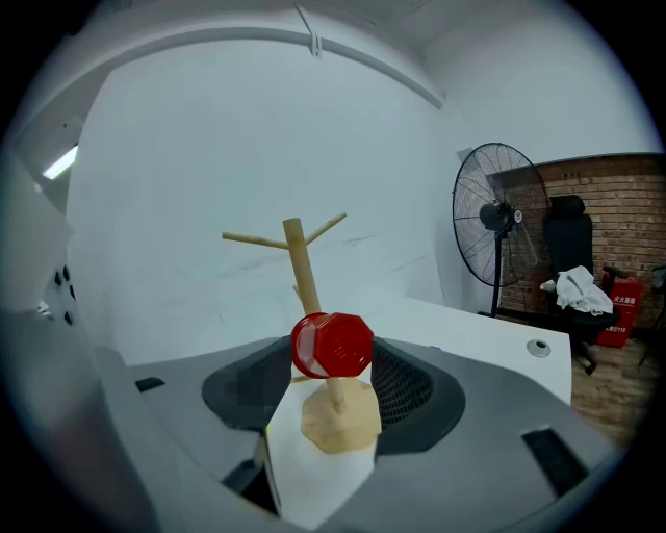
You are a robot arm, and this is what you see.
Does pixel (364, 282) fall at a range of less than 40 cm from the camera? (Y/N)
N
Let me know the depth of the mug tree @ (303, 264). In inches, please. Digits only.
7.0
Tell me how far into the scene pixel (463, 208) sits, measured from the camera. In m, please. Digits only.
0.607
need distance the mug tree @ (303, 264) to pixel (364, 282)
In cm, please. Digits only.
41.4
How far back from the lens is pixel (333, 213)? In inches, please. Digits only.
19.5
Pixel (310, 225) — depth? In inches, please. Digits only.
18.2
